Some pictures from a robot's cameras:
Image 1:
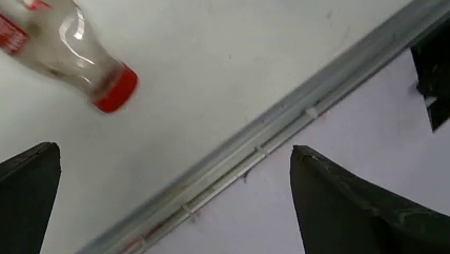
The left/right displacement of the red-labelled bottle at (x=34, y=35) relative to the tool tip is 10.1 centimeters to the left.
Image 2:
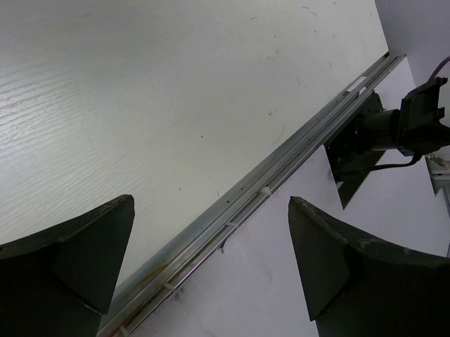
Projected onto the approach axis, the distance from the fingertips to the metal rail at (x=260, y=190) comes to 11.6 centimeters.
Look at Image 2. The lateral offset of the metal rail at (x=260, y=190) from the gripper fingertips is 5.5 centimeters to the right.
